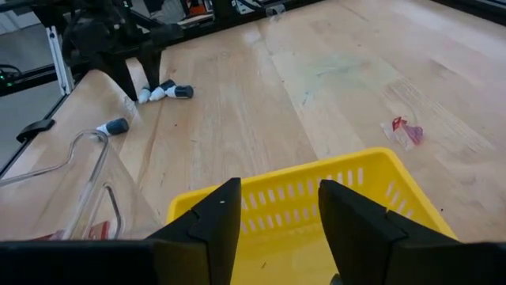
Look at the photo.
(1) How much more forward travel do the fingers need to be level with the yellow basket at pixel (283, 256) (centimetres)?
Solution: 5.2 cm.
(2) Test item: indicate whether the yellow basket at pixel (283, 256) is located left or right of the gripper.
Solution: Right.
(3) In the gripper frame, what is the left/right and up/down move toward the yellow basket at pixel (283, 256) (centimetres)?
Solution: Right 1.1 cm and down 8.8 cm.
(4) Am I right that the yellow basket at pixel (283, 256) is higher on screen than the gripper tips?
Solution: No.
